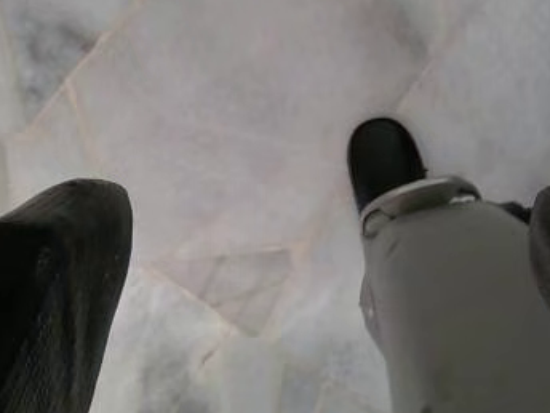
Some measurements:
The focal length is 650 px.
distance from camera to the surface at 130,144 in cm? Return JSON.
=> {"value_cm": 69.0}
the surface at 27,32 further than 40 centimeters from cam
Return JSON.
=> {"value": true}
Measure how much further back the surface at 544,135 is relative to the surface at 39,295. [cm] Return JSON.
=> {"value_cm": 56.0}
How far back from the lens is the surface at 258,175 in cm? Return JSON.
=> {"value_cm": 67.4}
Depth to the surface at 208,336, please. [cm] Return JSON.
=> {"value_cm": 70.9}
